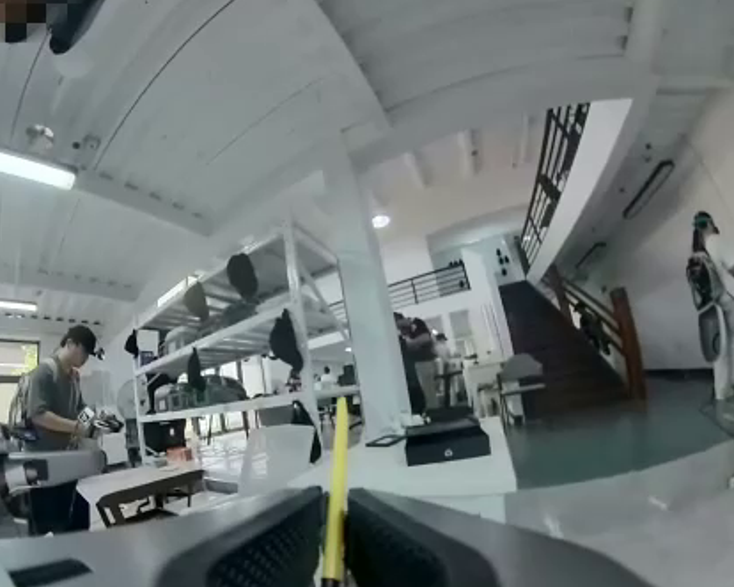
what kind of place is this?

a workshop or lab-like indoor space

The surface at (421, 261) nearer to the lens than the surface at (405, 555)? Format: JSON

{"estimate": false}

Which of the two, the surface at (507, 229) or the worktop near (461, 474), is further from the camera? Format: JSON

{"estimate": "surface at (507, 229)"}

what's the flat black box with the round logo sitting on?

a white table

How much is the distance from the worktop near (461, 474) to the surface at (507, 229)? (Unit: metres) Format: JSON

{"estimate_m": 6.71}

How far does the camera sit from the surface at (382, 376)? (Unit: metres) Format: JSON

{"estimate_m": 1.40}

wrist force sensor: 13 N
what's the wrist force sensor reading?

13 N

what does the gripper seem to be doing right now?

holding a thin yellow object

